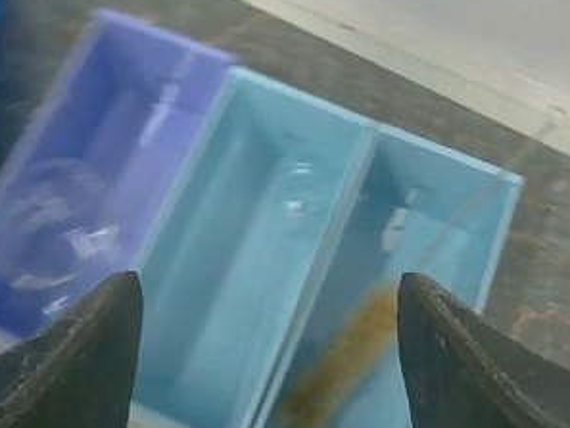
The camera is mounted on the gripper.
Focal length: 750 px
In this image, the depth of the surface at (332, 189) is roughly 413mm.
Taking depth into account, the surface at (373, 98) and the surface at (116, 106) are 153mm apart.
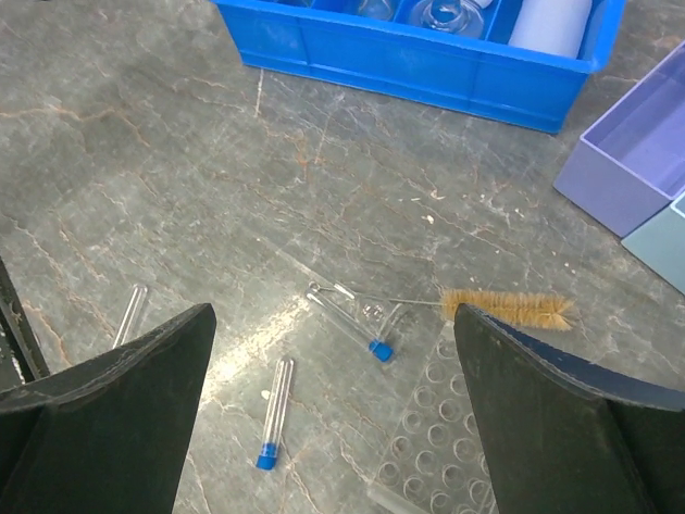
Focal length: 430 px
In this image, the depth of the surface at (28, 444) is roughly 60mm.
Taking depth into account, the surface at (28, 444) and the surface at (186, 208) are 375mm apart.
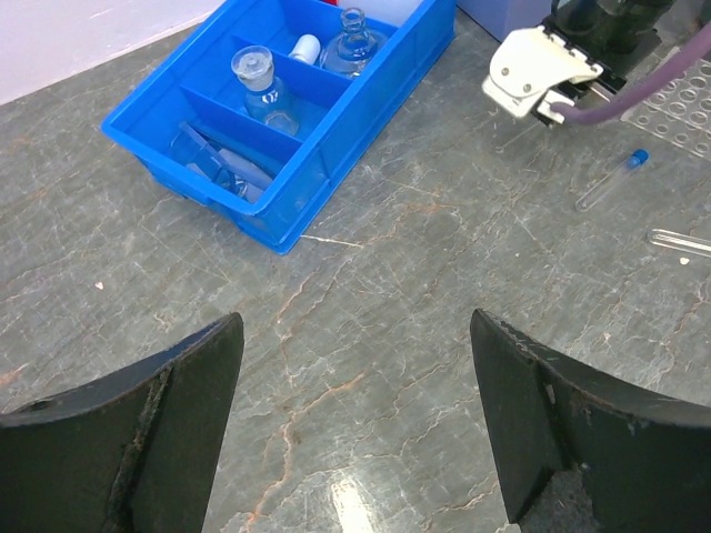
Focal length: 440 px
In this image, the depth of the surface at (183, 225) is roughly 445mm.
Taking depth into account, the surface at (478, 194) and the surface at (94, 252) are 391mm apart.
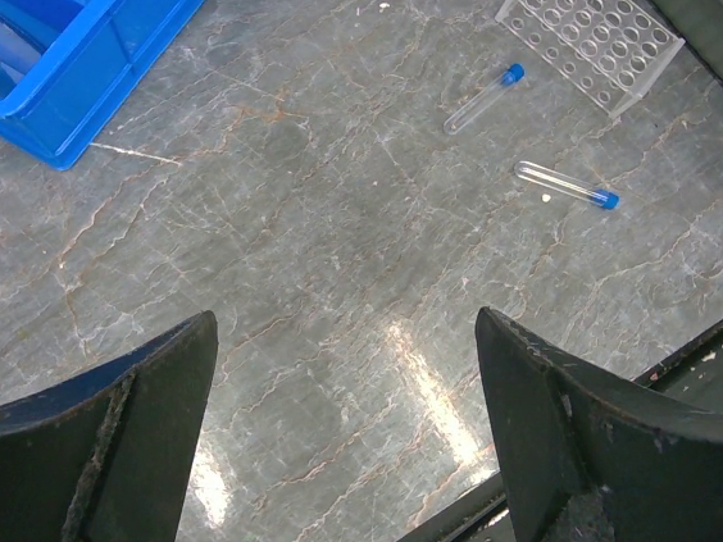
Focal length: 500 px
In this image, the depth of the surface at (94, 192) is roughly 333mm.
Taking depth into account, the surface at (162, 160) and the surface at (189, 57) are 85mm apart.
